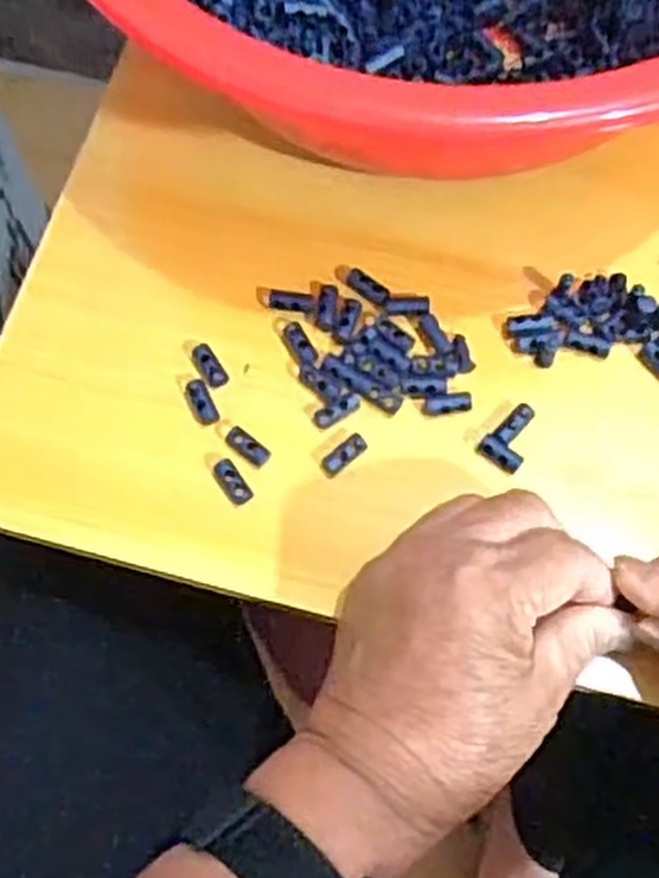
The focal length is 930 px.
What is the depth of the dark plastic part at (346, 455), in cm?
36.8
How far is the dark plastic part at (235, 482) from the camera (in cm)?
36.6
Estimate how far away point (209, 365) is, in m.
0.379
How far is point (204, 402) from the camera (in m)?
0.374
